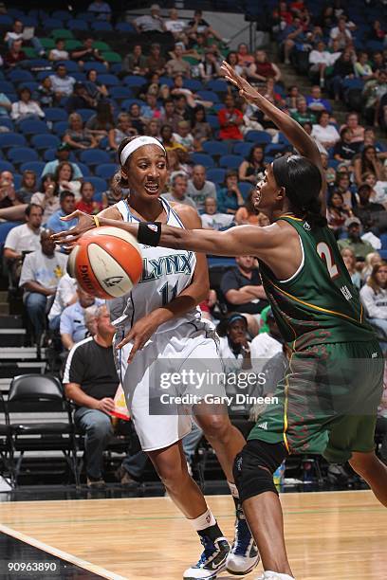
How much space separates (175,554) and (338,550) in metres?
0.92

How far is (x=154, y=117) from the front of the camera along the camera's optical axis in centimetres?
1438

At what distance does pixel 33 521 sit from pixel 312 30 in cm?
1516

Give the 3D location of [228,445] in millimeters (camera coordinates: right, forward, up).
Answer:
(164, 4488, -738)

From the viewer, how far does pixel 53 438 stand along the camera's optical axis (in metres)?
8.48

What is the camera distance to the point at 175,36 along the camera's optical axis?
17.8m

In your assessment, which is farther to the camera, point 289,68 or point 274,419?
point 289,68

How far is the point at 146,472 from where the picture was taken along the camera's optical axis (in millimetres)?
8617

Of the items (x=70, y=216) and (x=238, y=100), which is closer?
(x=70, y=216)

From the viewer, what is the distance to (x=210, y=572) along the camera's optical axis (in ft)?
14.5

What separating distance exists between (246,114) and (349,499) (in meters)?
9.50

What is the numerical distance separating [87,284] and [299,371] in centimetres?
91

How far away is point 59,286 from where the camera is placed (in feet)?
31.6

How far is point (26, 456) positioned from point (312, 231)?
569 centimetres

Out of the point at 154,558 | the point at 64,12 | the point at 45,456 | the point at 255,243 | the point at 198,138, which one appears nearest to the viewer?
the point at 255,243

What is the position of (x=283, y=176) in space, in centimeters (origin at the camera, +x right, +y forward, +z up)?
(37, 389, 46)

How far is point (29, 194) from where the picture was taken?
11.5 meters

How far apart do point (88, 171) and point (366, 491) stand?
20.9ft

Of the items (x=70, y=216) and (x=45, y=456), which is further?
(x=45, y=456)

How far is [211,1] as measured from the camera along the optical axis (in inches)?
789

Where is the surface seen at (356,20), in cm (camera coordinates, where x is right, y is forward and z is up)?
(349, 2036, 579)

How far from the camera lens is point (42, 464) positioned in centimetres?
875

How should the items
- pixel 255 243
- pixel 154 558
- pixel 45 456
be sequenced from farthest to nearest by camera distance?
pixel 45 456 > pixel 154 558 > pixel 255 243
